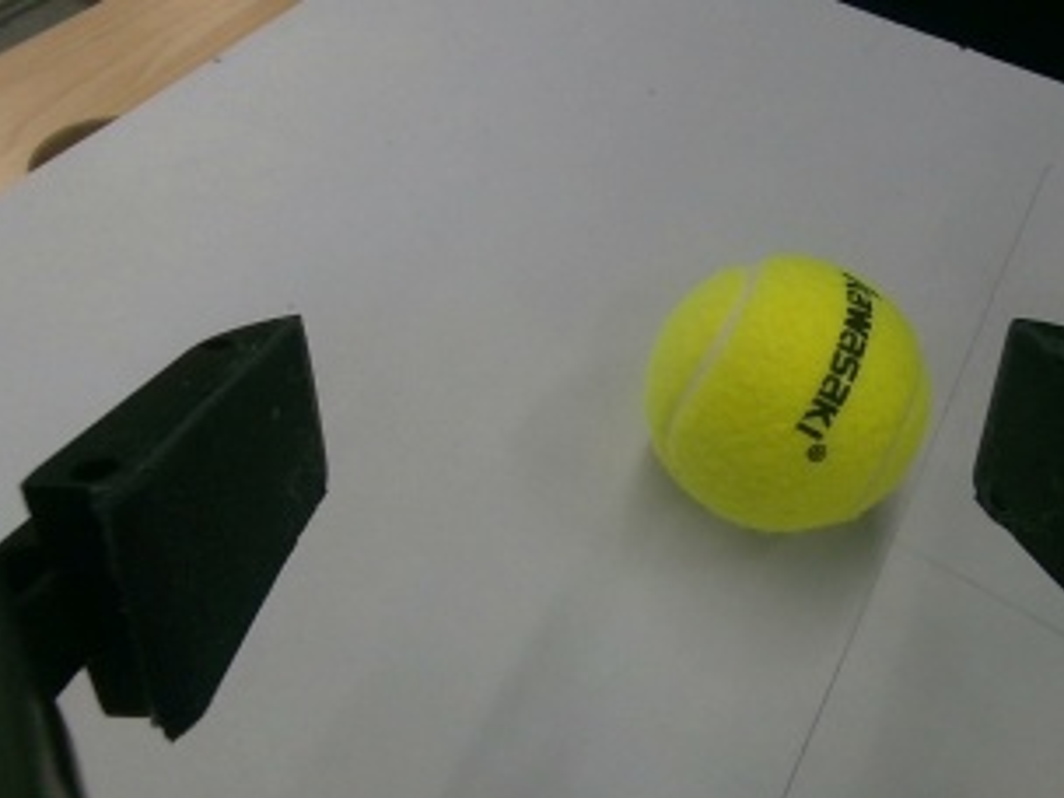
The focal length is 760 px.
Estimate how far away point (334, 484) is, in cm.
20.1
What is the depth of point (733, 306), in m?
0.167
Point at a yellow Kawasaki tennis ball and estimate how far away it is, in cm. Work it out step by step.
Location: (789, 393)
Endpoints: (649, 393), (929, 393)
Apparent size = 929 - 649 = 280 px
True size ~ 6.2 cm
Depth = focal length * true size / apparent size = 760 * 6.2 / 280 = 16.8 cm
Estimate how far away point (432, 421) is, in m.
0.214
